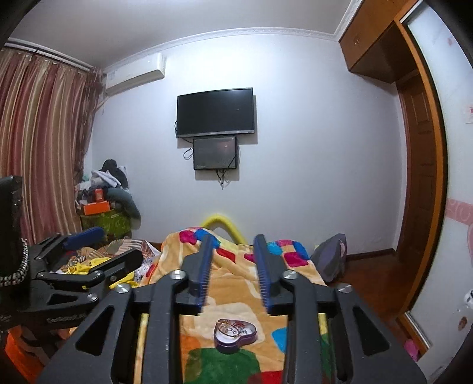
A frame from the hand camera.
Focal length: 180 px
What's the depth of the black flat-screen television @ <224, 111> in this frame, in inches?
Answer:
59.7 inches
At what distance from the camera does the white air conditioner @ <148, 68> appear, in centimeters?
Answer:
148.3 centimeters
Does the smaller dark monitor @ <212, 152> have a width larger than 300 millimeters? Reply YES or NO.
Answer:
YES
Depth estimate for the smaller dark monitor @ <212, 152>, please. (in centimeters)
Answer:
158.1 centimeters
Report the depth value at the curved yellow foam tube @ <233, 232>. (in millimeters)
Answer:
1680 millimeters
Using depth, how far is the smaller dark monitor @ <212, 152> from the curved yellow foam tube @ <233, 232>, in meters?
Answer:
0.756 meters
